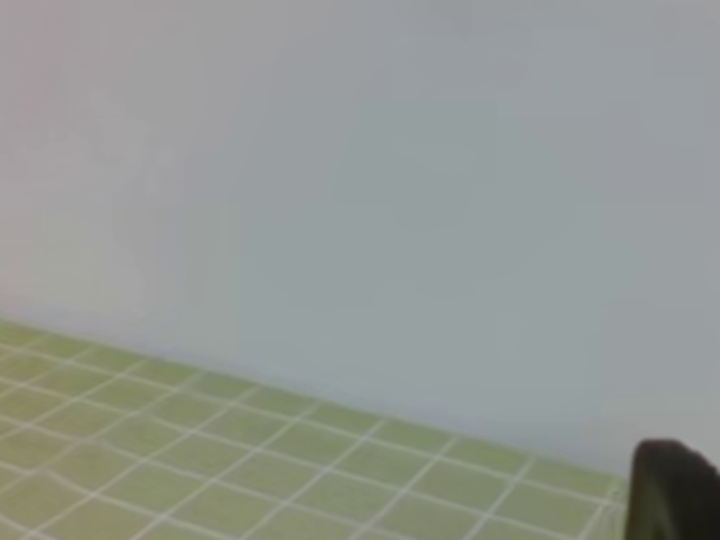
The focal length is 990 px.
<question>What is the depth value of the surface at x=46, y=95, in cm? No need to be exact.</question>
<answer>69 cm</answer>
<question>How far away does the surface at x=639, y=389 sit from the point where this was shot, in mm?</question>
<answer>514 mm</answer>
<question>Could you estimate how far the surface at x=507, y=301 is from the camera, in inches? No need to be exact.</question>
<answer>21 in</answer>
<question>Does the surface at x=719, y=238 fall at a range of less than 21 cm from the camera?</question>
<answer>No</answer>
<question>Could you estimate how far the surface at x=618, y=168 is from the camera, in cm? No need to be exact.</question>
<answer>49 cm</answer>
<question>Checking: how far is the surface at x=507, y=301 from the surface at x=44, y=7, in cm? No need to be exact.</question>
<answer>37 cm</answer>
